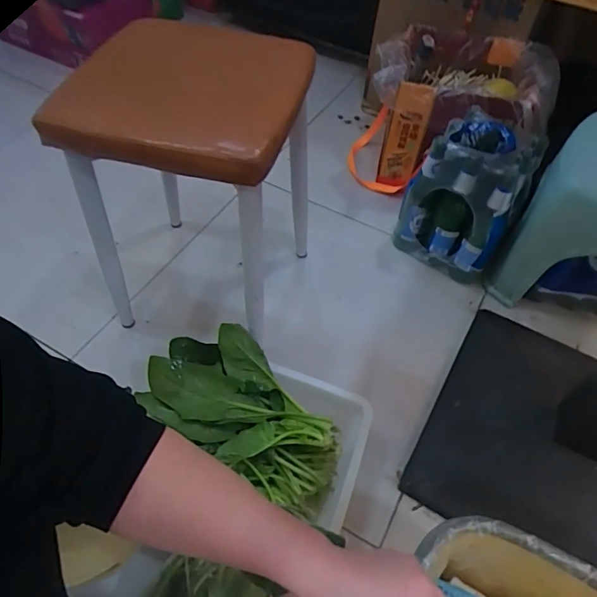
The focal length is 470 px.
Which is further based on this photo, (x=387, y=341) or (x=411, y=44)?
(x=411, y=44)

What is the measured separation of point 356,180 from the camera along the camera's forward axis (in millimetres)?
1164

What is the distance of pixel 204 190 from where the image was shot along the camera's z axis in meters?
1.05

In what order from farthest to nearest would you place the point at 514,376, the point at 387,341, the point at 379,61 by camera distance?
the point at 379,61 > the point at 387,341 > the point at 514,376

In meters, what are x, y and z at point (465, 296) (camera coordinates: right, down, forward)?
(0.340, -0.003, 0.951)

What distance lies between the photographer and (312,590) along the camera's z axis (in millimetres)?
325

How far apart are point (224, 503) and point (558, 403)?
605 millimetres

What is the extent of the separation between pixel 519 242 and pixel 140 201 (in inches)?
31.36

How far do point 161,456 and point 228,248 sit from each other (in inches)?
27.58

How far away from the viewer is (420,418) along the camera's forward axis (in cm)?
79.9

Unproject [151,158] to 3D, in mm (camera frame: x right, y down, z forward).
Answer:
(-175, -167, 557)

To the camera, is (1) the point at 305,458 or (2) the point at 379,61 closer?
(1) the point at 305,458

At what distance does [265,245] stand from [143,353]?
341mm

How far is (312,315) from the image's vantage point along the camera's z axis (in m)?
0.92

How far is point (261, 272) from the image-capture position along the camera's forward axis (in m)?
0.98

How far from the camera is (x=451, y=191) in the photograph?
0.87 meters

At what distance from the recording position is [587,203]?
80.4cm

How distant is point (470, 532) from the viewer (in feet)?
1.47

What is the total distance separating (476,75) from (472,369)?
712 mm

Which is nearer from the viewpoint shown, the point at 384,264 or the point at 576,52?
the point at 384,264

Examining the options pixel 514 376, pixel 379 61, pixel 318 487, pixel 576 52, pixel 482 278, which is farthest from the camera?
pixel 576 52

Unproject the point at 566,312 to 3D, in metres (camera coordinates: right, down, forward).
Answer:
(0.549, 0.029, 0.958)

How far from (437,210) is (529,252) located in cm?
18.7
